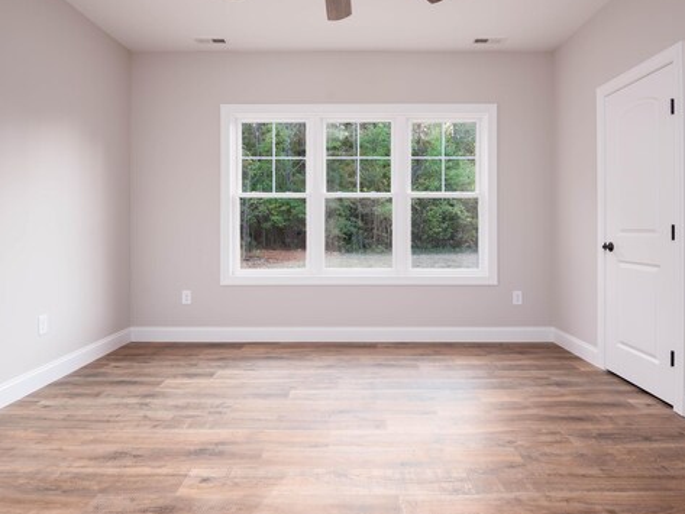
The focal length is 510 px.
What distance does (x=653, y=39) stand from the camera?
3.01m

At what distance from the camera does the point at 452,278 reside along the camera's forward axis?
4620 millimetres

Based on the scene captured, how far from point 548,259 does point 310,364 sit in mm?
2365

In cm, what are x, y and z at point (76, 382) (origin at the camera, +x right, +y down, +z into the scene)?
(-177, 84, 346)

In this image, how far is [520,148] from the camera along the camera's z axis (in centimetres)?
458

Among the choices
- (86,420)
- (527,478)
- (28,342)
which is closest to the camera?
(527,478)

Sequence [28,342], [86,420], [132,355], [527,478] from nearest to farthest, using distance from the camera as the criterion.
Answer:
[527,478], [86,420], [28,342], [132,355]

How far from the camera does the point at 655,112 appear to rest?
299cm

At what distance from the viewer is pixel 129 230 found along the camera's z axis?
4.66 metres

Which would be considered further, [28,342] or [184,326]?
[184,326]

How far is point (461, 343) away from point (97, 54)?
382 centimetres

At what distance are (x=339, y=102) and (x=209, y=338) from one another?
2.43 meters

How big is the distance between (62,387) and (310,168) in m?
2.61

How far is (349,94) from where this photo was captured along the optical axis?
4.59 metres

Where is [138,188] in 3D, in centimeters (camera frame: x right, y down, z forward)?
(-183, -61, 467)

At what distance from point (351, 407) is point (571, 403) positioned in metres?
1.28

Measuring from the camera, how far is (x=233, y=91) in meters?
4.63

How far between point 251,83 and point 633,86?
306 centimetres

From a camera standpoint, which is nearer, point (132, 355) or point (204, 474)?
point (204, 474)

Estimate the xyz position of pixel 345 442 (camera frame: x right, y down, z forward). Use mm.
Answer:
(15, 873, 2406)

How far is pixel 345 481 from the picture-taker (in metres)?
2.02

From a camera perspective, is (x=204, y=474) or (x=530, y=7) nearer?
(x=204, y=474)

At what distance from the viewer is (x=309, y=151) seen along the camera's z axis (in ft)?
15.4
